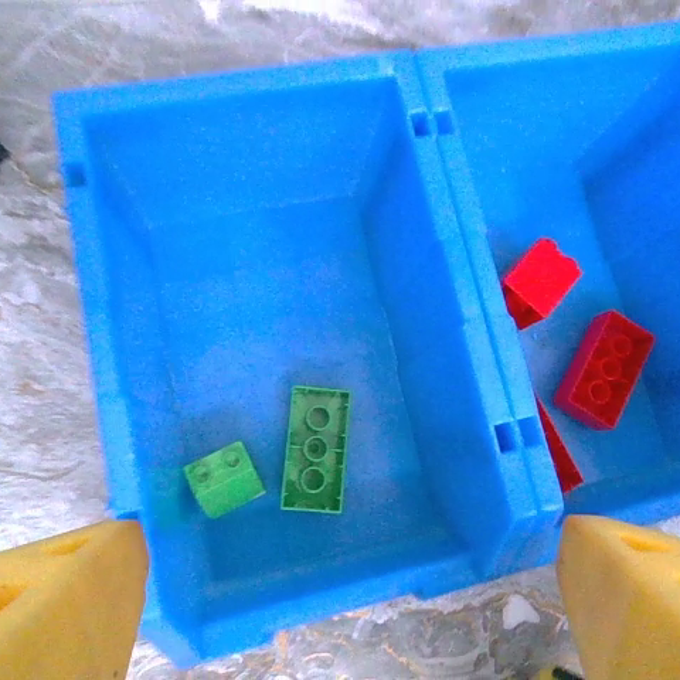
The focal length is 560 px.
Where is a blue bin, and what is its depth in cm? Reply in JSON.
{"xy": [237, 88], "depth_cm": 22.9}
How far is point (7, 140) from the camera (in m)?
0.33
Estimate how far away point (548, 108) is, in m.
0.29
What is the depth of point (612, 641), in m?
0.08
